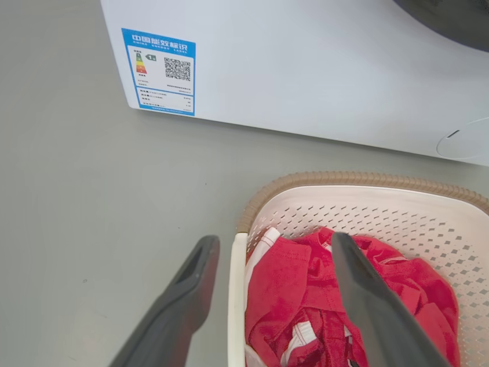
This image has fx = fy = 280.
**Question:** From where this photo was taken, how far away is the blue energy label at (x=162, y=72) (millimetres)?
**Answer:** Around 290 millimetres

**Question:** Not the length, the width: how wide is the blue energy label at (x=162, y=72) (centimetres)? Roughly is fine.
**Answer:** Around 7 centimetres

